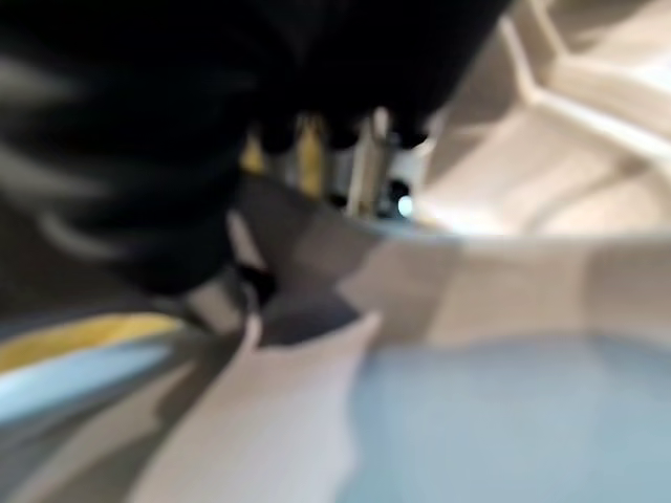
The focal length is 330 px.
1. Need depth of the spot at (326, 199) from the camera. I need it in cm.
Its depth is about 14 centimetres.
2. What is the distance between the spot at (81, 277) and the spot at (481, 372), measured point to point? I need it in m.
0.10 metres
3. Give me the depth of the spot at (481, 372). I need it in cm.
It's about 8 centimetres away.
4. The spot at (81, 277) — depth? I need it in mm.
70 millimetres, roughly.
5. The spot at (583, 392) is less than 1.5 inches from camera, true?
No.
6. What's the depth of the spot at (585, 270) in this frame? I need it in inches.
Its depth is about 4 inches.
